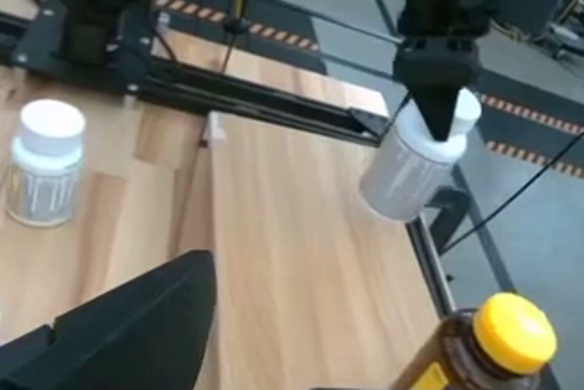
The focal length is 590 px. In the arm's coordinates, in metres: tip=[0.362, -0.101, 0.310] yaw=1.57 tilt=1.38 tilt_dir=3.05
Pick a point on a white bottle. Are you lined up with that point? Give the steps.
White bottle: pixel (407, 164)
Where the gripper would land if it went straight down: below the picture
Gap right in the picture: about 0.105 m
Gap up in the picture: about 0.349 m
Picture right, in the arm's axes = (cos(yaw), sin(yaw)) = (cos(1.57), sin(1.57)) = (0.001, 1.000)
Picture up, in the arm's axes = (-sin(yaw), cos(yaw)) = (-1.000, 0.001)
Move = gap right * picture right + gap up * picture up = 0.105 * (0.001, 1.000) + 0.349 * (-1.000, 0.001) = (-0.349, 0.105) m
Target = tip + move = (0.362, -0.101) + (-0.349, 0.105) = (0.013, 0.004) m
Distance to move = sqrt((-0.349)^2 + 0.105^2) = 0.364 m
Lined up (within 0.02 m)? 0.364 >= 0.02, so no
